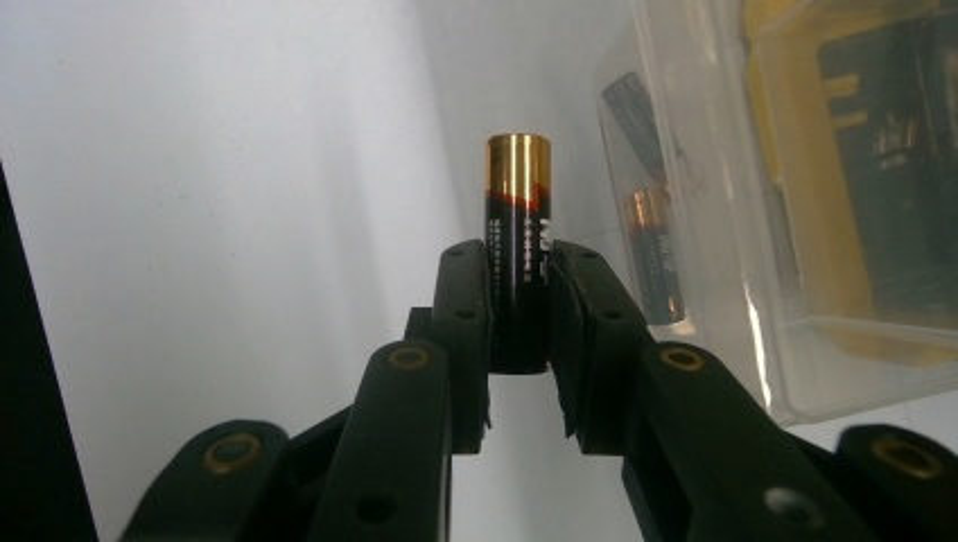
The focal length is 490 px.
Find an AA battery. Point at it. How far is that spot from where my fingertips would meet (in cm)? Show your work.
Where the fingertips would meet: pixel (516, 299), depth ≈ 11.2 cm
AA battery: pixel (516, 152), depth ≈ 8.7 cm
Forward = object depth − fingertip depth = 8.7 − 11.2 = -2.5 cm
Right of the fingertips ≈ -0.2 cm
Down from the fingertips ≈ -2.7 cm
Total distance = √(forward² + right² + down²) = √((-2.5)² + (-0.2)² + (-2.7)²) = 3.7 cm
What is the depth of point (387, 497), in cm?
4.7
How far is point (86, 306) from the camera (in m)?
0.19
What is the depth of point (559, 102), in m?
0.21
